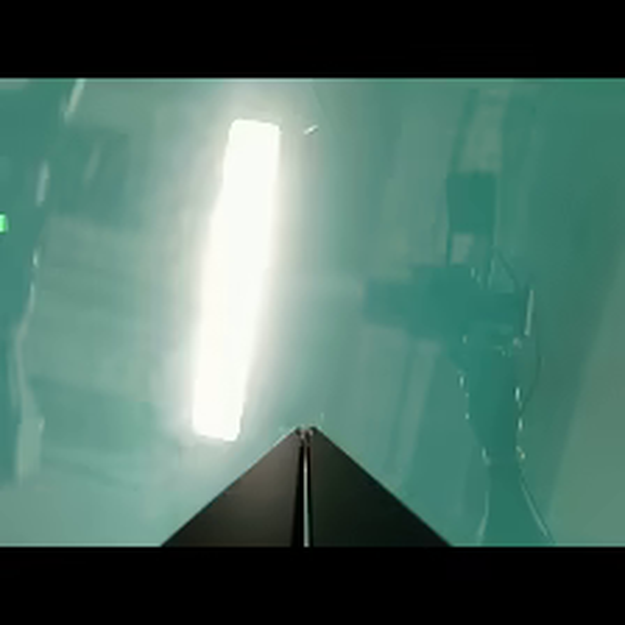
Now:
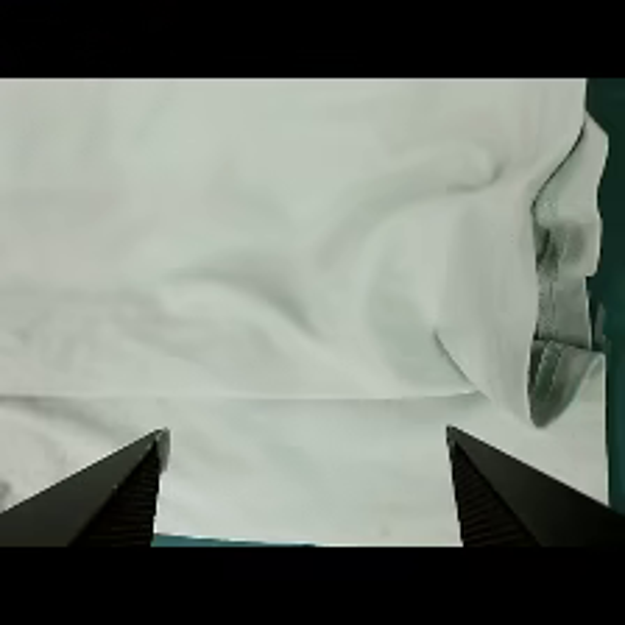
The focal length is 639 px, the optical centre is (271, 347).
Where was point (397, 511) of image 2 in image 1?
out of view
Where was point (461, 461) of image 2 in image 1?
on the gripper
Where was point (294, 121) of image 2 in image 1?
out of view
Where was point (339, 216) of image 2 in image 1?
out of view
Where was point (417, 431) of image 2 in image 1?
out of view
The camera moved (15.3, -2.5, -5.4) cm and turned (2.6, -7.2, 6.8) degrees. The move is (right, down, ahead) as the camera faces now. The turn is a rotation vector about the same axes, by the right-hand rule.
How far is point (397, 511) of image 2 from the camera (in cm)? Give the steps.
Same point in image 1: out of view, so can't triangulate
Depth by eye ≈ 34.0 cm
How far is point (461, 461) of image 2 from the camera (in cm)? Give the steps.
Same point in image 1: it moves with the camera, so can't triangulate
Depth by eye ≈ 15.2 cm
